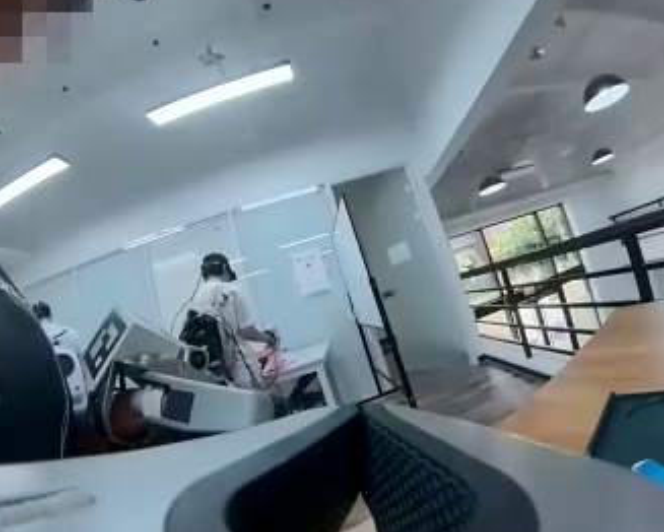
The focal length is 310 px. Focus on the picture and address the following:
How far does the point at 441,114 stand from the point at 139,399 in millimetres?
2968

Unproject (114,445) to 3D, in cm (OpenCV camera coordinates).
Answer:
(-16.2, 13.0, 18.6)

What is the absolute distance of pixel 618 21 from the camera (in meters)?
2.174

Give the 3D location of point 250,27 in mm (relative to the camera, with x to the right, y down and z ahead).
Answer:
(-795, -2162, 2362)

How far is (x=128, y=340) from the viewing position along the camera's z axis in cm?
21.6

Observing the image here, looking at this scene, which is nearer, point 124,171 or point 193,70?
point 193,70

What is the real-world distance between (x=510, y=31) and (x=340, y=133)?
226.0 cm

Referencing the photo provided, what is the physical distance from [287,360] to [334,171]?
2024 millimetres

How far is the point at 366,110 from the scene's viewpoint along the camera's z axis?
3.311 m

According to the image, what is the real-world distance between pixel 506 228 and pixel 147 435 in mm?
5951

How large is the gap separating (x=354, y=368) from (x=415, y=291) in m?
1.125

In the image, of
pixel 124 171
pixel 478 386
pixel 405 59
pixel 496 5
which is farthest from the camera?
pixel 124 171

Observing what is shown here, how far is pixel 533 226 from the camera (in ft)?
16.455

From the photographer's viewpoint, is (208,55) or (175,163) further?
(175,163)

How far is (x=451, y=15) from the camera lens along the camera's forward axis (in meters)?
1.797

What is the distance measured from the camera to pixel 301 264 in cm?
318.9

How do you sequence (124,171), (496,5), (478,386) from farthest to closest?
(124,171) → (478,386) → (496,5)

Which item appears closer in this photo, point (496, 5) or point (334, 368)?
point (496, 5)

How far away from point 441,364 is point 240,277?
243.7cm

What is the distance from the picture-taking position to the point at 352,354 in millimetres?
3019

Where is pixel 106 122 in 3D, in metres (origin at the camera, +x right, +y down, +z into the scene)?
(-2.516, -1.536, 2.845)

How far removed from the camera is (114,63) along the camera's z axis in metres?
2.303

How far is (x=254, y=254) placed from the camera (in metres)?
3.222
